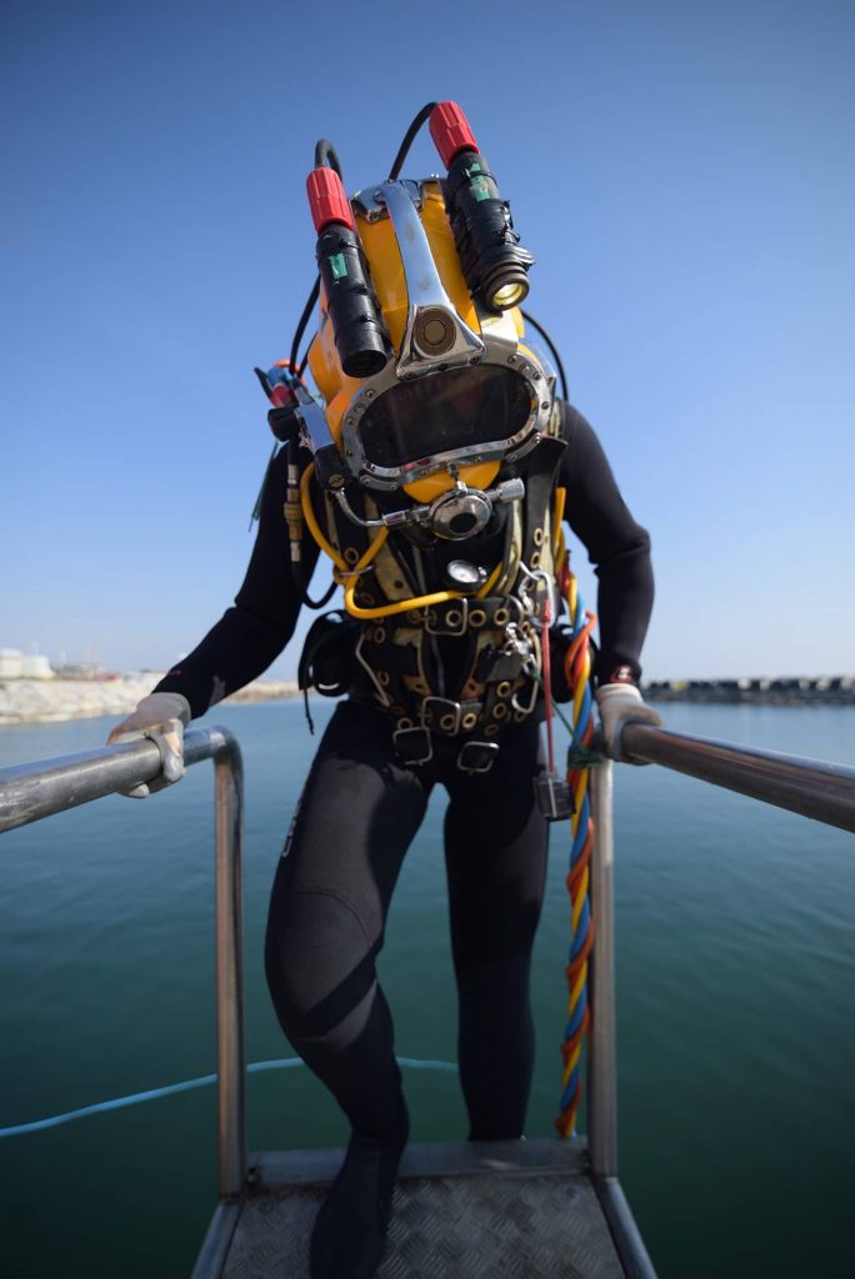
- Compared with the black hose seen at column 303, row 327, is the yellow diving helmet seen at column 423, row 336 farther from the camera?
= No
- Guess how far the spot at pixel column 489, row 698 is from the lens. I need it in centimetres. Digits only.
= 81.8
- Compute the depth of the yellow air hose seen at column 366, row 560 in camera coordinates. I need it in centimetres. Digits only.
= 76.3
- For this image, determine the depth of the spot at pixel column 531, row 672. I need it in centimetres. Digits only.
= 82.8
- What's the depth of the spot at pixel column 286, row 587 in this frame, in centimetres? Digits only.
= 88.3
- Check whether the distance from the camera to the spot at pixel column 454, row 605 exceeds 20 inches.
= Yes
